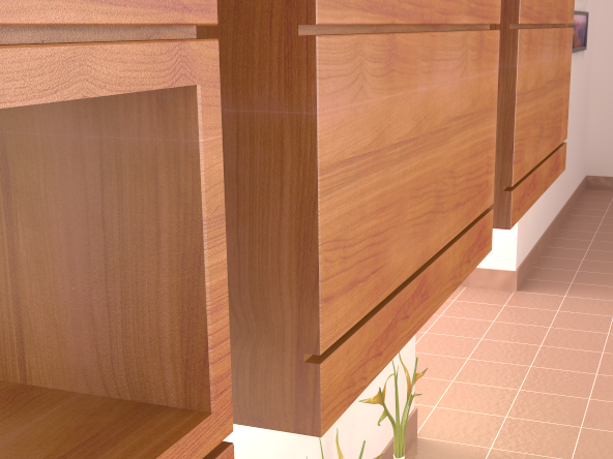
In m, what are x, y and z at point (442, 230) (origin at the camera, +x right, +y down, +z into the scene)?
(0.21, 0.00, 1.42)

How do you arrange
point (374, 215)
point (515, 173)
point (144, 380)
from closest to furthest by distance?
1. point (144, 380)
2. point (374, 215)
3. point (515, 173)

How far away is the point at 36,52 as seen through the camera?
0.53 metres

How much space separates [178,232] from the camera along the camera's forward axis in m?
0.73

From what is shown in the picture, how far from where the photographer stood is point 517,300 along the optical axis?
417cm

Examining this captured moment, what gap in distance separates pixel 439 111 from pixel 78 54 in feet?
2.80

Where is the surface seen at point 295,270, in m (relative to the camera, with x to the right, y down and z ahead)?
(-0.01, 0.04, 0.96)

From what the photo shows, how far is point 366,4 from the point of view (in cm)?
102

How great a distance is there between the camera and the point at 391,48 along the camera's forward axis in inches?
43.9

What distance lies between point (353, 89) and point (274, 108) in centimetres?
11

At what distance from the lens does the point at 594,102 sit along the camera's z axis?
22.5 feet

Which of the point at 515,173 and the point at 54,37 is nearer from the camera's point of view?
the point at 54,37

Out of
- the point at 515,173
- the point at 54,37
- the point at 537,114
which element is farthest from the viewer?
the point at 537,114

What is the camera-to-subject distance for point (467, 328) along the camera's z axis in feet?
12.4

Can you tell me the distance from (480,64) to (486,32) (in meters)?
0.06

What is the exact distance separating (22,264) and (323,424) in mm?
373

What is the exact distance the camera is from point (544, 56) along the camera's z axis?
222cm

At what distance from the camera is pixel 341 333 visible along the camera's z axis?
102 centimetres

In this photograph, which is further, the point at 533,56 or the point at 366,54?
the point at 533,56

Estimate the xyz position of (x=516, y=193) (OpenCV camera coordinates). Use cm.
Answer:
(46, -8, 200)

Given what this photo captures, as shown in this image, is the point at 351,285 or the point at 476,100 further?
the point at 476,100

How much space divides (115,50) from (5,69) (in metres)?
0.10

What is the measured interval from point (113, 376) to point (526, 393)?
2534 mm
